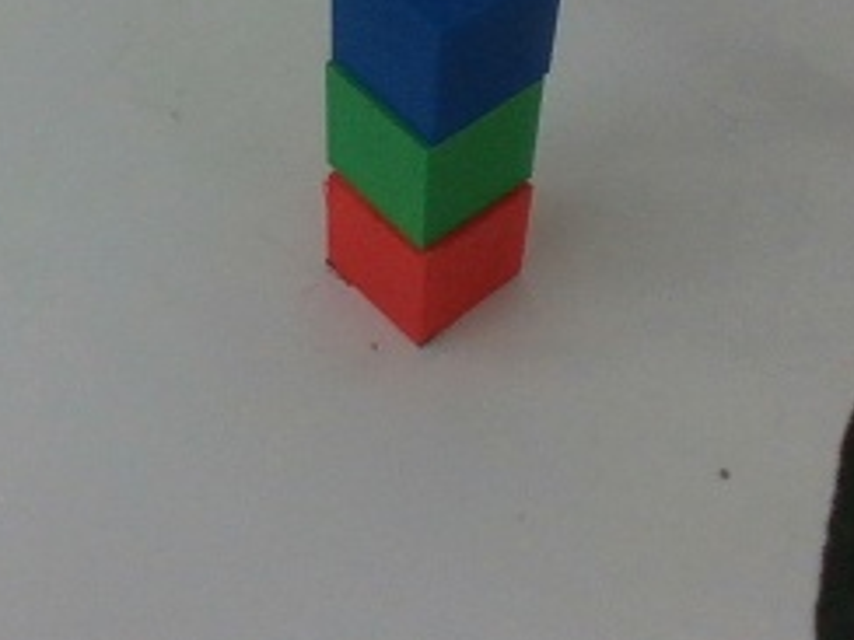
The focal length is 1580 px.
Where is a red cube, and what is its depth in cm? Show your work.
Pixel: (418, 285)
Endpoints: (331, 258), (520, 265)
Apparent size = sqrt((520 - 331)**2 + (265 - 258)**2) = 189 px
Actual size ~ 6.6 cm
Depth = focal length * actual size / apparent size = 1580 * 6.6 / 189 = 55.2 cm
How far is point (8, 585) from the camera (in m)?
0.501
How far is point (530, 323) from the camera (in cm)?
55.6
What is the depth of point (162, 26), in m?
0.656
